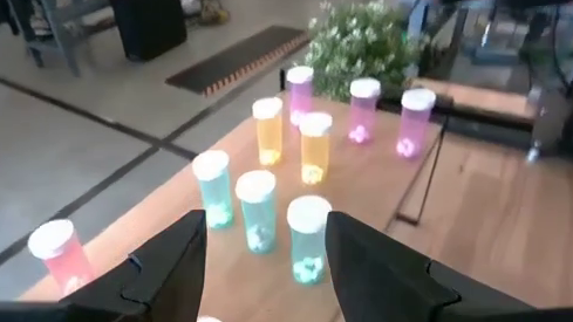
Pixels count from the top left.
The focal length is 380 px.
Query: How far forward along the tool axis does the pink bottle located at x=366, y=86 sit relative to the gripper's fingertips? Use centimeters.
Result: 26.8 centimeters more.
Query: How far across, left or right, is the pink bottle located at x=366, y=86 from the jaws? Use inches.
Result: Estimate: 4.3 inches right.
